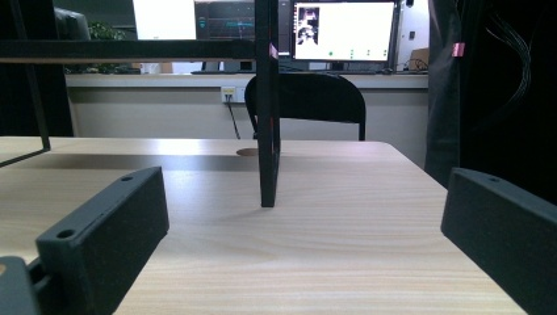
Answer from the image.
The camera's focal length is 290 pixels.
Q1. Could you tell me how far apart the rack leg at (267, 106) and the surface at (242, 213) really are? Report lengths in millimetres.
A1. 72

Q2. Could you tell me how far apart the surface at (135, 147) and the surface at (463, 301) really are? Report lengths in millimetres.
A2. 366

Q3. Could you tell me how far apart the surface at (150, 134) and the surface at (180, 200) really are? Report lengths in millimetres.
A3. 1475

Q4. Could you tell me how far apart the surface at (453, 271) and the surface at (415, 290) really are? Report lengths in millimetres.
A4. 28

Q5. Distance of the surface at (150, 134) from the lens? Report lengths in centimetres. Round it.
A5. 154

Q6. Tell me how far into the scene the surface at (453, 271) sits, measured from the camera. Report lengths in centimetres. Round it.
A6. 13

